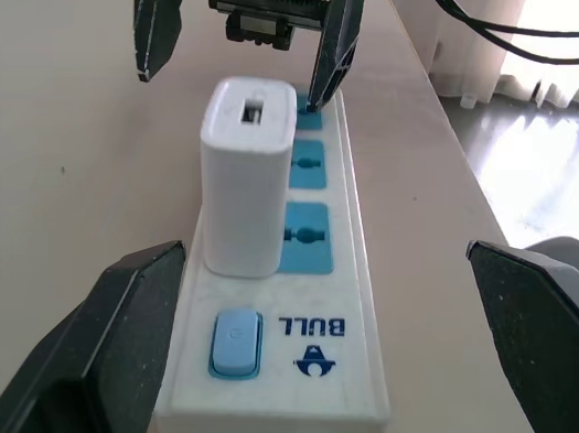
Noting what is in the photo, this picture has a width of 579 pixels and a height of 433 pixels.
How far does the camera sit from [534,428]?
0.249ft

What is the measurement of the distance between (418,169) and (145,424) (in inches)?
7.49

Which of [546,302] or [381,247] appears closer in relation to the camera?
[546,302]

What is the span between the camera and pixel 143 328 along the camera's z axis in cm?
7.4

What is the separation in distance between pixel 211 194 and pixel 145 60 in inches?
3.99

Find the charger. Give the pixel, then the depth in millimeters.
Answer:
(249, 180), 112 millimeters

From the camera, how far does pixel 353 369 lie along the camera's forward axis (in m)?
0.113

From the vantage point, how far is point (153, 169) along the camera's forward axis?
0.694 ft

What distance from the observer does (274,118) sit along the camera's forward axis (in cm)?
11.6

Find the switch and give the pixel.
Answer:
(236, 345)

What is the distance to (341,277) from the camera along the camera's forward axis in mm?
135

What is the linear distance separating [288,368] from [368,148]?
6.04 inches

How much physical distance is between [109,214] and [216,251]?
82 millimetres

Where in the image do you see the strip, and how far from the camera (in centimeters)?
[355,338], 12.0 centimeters

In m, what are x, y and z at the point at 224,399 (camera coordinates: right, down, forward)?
(-0.016, 0.046, 0.107)

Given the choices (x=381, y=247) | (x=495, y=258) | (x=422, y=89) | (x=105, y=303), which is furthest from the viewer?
(x=422, y=89)

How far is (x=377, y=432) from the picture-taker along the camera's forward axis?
0.358 feet

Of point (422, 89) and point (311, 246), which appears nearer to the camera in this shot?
point (311, 246)

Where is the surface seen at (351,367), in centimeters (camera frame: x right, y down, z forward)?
(1.6, 4.0, 11.4)

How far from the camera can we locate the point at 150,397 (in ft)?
0.256
